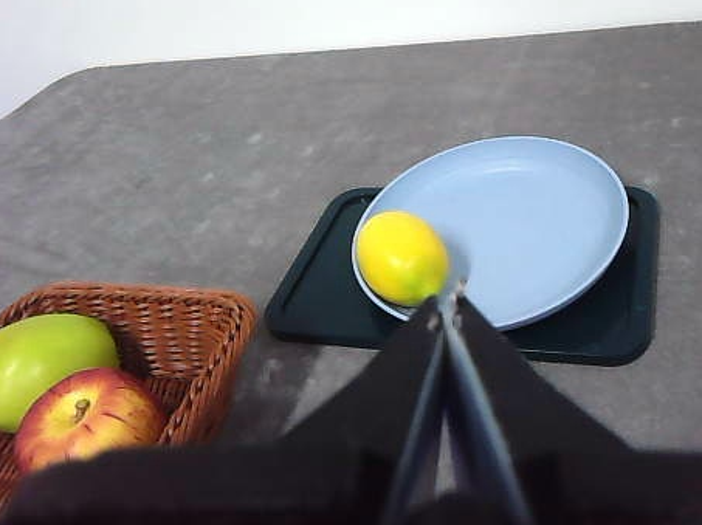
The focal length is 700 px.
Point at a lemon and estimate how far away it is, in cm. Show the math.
Position in the image: (400, 251)
Endpoints: (364, 279), (437, 235)
Size in pixels = sqrt((437 - 364)^2 + (279 - 235)^2) = 85 px
True size ≈ 5.6 cm
Depth = focal length * true size / size in pixels = 700 * 5.6 / 85 = 46.1 cm
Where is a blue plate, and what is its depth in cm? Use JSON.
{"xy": [529, 211], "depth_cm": 52.7}
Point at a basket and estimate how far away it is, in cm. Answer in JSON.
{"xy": [180, 336], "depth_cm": 46.3}
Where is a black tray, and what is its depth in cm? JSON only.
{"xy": [318, 305], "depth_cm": 50.2}
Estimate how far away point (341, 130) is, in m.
0.711
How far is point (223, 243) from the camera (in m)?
0.598
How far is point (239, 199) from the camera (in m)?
0.648
